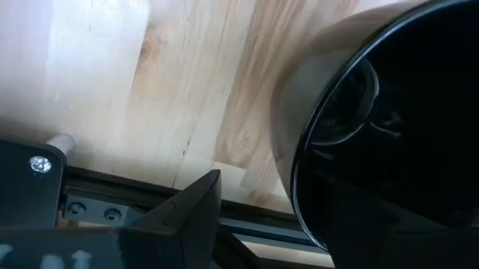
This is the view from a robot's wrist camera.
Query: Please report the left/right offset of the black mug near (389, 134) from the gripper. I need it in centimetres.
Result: Right by 9 cm
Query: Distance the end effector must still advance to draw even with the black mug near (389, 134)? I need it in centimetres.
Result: 6 cm
